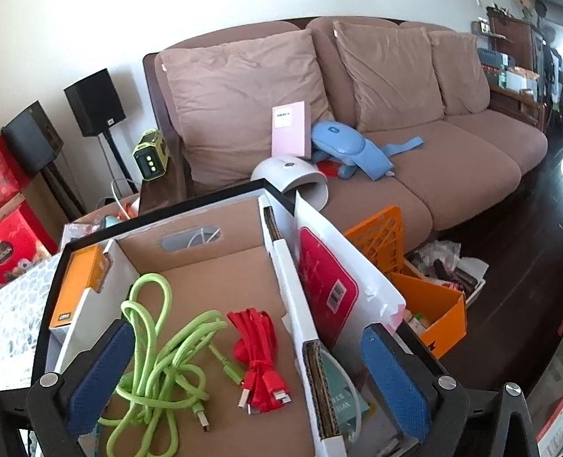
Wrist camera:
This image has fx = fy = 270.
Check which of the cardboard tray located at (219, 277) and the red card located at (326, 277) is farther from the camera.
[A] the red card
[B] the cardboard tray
[B] the cardboard tray
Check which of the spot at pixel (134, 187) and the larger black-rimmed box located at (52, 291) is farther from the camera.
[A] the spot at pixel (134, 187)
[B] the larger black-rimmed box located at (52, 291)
[A] the spot at pixel (134, 187)
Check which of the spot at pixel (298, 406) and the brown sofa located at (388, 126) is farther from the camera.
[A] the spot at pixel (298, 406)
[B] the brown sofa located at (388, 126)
[B] the brown sofa located at (388, 126)
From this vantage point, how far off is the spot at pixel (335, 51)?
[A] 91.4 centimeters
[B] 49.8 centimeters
[A] 91.4 centimeters
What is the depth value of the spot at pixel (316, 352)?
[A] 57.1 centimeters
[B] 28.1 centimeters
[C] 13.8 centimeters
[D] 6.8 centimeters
[C] 13.8 centimeters
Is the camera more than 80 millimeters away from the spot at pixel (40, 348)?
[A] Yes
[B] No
[A] Yes
